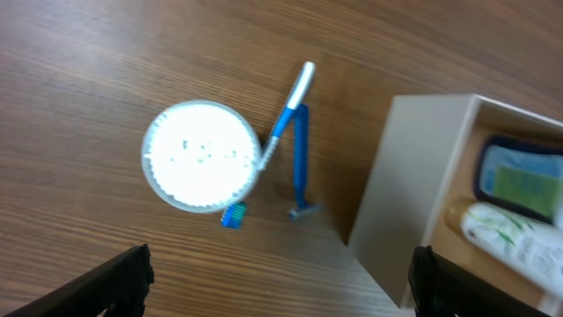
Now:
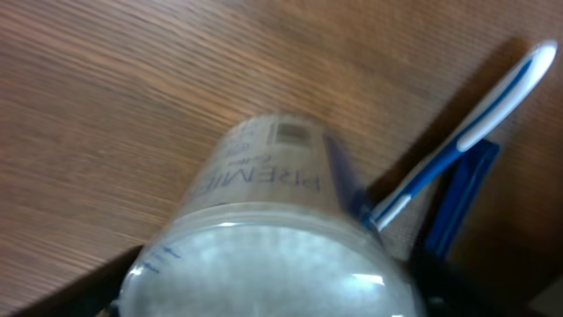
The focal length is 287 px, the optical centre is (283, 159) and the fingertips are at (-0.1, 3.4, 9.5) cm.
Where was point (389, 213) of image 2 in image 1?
[267, 148]
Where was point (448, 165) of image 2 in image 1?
[288, 117]
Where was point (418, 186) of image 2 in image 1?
[277, 130]
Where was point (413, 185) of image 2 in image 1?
[275, 130]
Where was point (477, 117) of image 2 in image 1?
[292, 92]
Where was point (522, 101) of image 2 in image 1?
[308, 85]
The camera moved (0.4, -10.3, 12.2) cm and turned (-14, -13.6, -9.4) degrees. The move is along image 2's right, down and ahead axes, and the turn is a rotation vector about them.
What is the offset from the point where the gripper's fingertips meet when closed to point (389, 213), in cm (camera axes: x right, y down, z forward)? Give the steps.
Same point in image 1: (267, 148)
Lens distortion: small
With the camera's turn undone = (267, 148) rotated by (14, 13.6, 9.4) degrees = (345, 78)
Disparity in y = 78 - 213 = -135 px
Pixels from centre = 78 - 159 = -81 px
Depth = (focal length × move down - pixels from centre × move ahead) / disparity = (287 × (-10.3) - (-81) × 12.2) / (-135) = (-2956.1 - (-988.2)) / (-135) = -1967.9 / (-135) = 14.6 cm
Right of the camera = (x - centre x) × depth / focal length = (389 - 283) × 14.6 / 287 = 5.4 cm
Down from the camera = (y - centre y) × depth / focal length = (213 - 159) × 14.6 / 287 = 2.7 cm
From the fingertips = (right, down, depth) - fingertips = (5.4, 2.7, 14.6) - (-0.1, 3.4, 9.5) = (5.5, -0.7, 5.1) cm
Between the fingers? no
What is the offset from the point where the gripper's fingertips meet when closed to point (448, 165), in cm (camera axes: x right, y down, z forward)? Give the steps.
Same point in image 1: (288, 117)
Lens distortion: small
With the camera's turn undone = (288, 117) rotated by (14, 13.6, 9.4) degrees = (375, 46)
Disparity in y = 46 - 165 = -119 px
Pixels from centre = 46 - 159 = -113 px
Depth = (focal length × move down - pixels from centre × move ahead) / disparity = (287 × (-10.3) - (-113) × 12.2) / (-119) = (-2956.1 - (-1378.6)) / (-119) = -1577.5 / (-119) = 13.3 cm
Right of the camera = (x - centre x) × depth / focal length = (448 - 283) × 13.3 / 287 = 7.6 cm
Down from the camera = (y - centre y) × depth / focal length = (165 - 159) × 13.3 / 287 = 0.3 cm
From the fingertips = (right, down, depth) - fingertips = (7.6, 0.3, 13.3) - (-0.1, 3.4, 9.5) = (7.7, -3.1, 3.8) cm
Between the fingers? no
